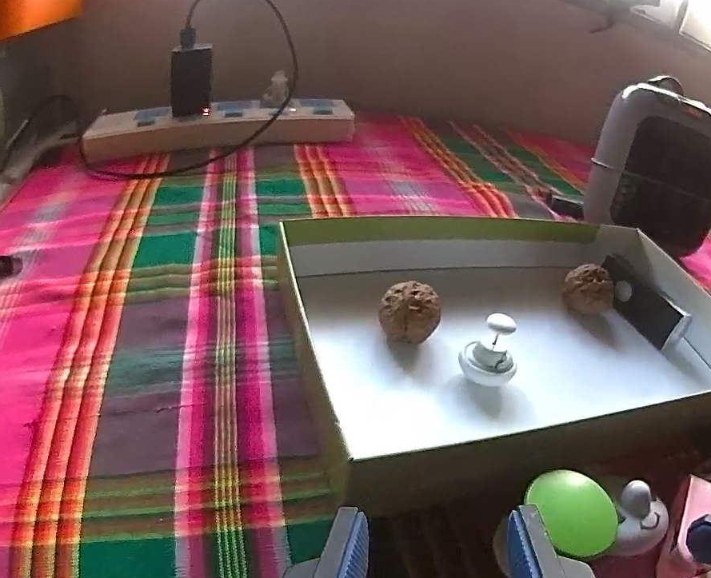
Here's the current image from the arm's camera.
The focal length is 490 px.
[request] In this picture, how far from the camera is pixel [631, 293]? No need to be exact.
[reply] 26 centimeters
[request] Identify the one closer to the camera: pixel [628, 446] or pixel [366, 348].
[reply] Pixel [628, 446]
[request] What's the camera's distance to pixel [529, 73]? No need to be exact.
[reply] 58 centimeters
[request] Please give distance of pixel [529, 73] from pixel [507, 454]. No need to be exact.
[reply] 58 centimeters
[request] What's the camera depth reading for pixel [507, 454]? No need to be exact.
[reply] 15 centimeters
